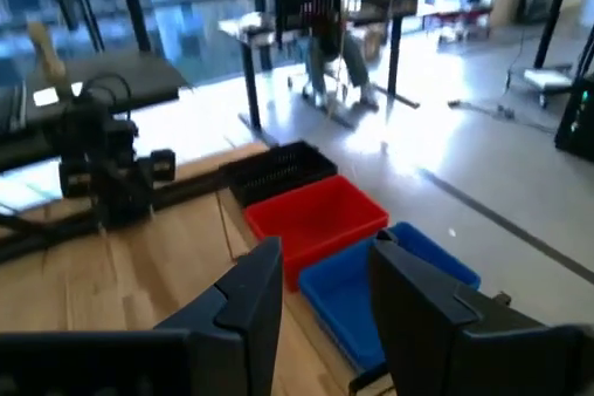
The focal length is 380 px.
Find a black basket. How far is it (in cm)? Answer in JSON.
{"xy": [264, 175], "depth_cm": 64.9}
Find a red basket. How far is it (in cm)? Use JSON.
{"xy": [324, 214], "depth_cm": 55.4}
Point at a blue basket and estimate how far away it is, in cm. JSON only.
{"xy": [335, 286], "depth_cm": 45.0}
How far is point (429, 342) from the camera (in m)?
0.068
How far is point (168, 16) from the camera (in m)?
3.014
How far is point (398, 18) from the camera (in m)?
2.524
